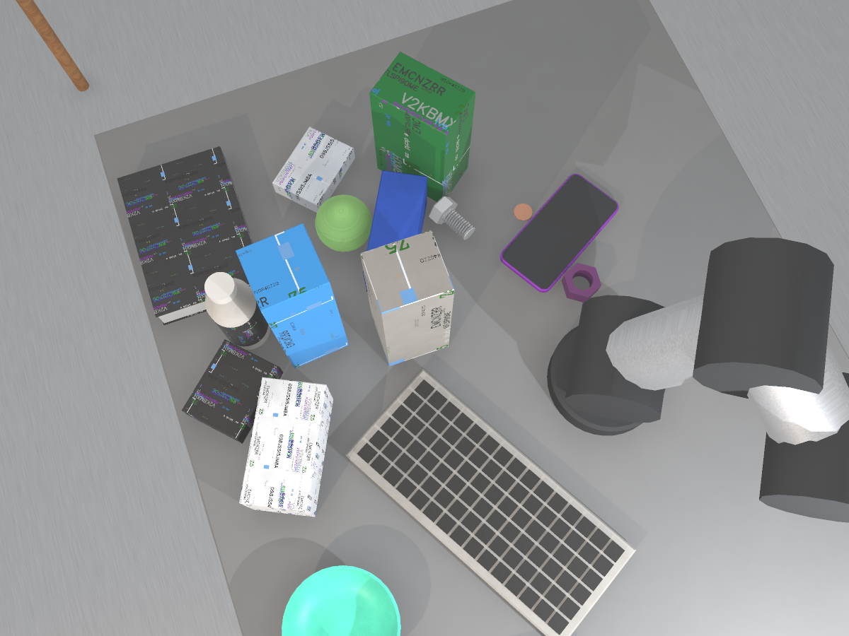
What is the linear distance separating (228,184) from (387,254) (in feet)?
0.989

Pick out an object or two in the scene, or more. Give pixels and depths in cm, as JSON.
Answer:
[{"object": "box", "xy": [294, 295], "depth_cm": 76.2}]

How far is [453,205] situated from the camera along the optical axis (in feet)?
3.272

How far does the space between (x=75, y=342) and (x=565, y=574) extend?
1225 millimetres

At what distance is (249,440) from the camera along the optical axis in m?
0.932

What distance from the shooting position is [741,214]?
1018 mm

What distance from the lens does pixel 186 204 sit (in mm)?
987

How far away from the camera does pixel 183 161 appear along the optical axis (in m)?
1.004

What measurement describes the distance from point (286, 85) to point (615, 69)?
427 millimetres

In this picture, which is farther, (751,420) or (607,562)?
(751,420)

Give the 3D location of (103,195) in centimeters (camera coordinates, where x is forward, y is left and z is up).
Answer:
(181.5, 69.8, 26.7)

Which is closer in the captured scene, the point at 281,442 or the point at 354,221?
the point at 281,442

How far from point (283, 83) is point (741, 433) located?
70.4 cm

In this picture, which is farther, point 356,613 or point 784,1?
point 784,1

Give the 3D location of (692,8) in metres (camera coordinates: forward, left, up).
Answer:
(1.967, -0.632, 0.732)

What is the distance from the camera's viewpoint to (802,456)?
2.206 feet

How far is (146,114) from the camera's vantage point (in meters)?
1.877

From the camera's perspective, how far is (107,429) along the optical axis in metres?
1.658
